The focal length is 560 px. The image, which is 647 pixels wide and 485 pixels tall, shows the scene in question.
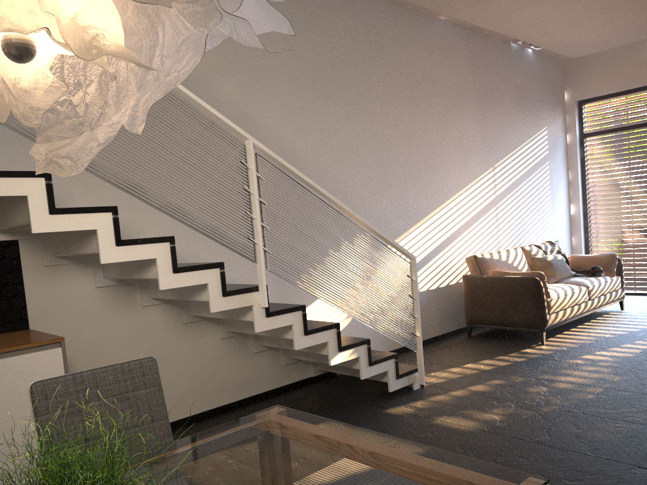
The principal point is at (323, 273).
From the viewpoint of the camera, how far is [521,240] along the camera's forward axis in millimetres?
7453

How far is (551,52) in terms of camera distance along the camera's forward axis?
7.91m

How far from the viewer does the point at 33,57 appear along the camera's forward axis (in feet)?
3.27

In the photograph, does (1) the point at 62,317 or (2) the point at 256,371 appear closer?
(1) the point at 62,317

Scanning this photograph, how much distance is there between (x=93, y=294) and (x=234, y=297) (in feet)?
3.33

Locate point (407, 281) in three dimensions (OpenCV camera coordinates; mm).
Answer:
(647, 62, 4291)

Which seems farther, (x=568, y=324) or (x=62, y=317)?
(x=568, y=324)

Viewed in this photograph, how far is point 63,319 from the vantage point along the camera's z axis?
3.47 metres

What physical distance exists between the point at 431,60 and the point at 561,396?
3.86 meters

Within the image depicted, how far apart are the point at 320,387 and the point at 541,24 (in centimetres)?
480

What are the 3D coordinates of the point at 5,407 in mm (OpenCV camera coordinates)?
(-1538, 650, 2704)

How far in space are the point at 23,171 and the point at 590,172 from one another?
8.04m

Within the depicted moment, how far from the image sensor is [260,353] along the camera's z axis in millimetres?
4508

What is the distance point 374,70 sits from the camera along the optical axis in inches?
215

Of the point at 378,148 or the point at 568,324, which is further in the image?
the point at 568,324

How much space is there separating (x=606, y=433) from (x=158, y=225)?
3.15m

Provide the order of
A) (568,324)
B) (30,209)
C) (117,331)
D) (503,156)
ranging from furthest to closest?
(503,156) → (568,324) → (117,331) → (30,209)

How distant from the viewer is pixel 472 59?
6.64 m

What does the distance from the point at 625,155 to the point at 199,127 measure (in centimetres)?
711

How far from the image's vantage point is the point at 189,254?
13.4 ft

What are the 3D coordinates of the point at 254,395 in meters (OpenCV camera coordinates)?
(-0.55, 0.97, 4.46)

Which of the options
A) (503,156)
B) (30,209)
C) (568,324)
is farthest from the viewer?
(503,156)

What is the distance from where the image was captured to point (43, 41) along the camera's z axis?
103cm
